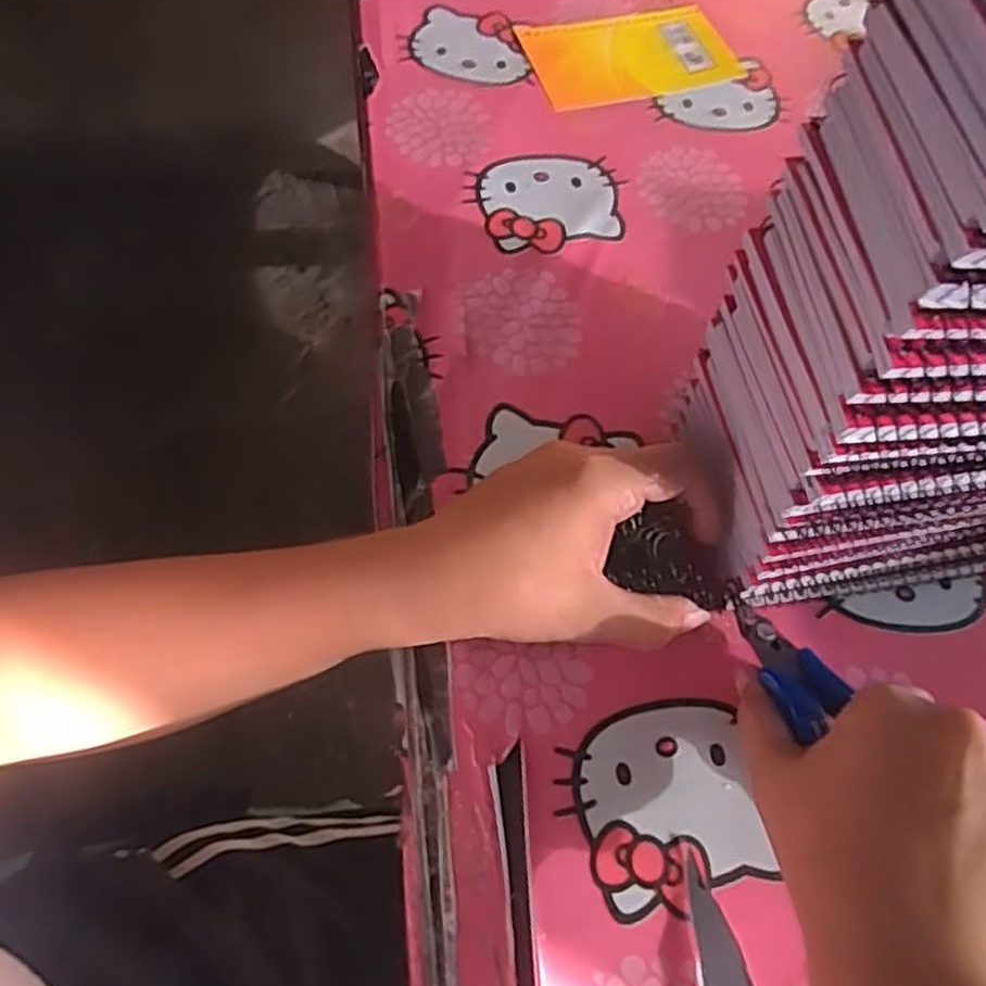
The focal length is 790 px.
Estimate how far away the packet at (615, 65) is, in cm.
50.3
